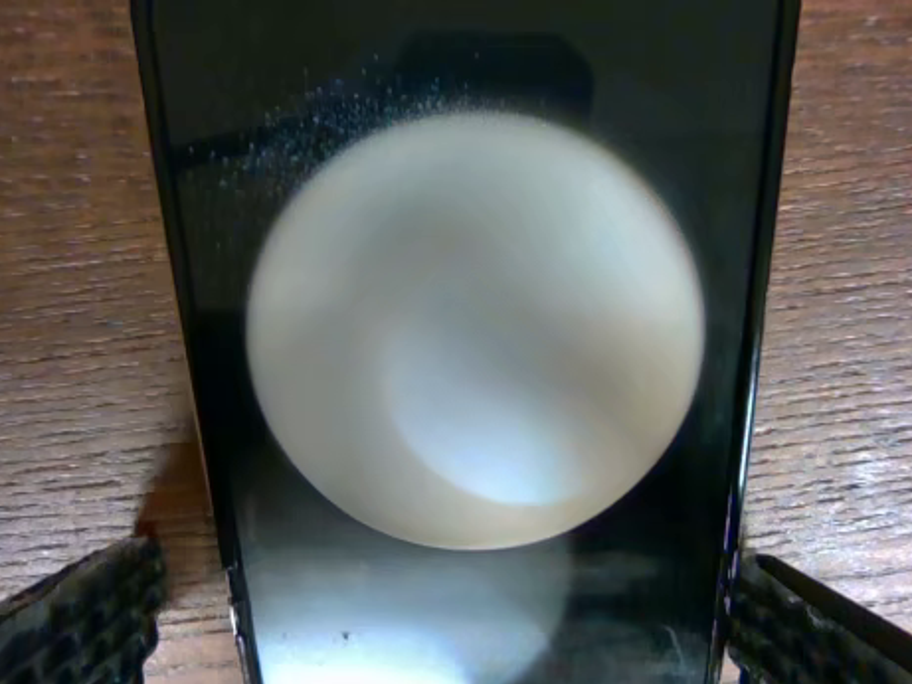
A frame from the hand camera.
Determine whether the phone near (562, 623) is positioned to the right of the gripper in the frame. Answer yes or no.
Answer: yes
In the wrist camera, up or down from the end effector centerline, how far is the phone, in cm?
Answer: down by 0.6
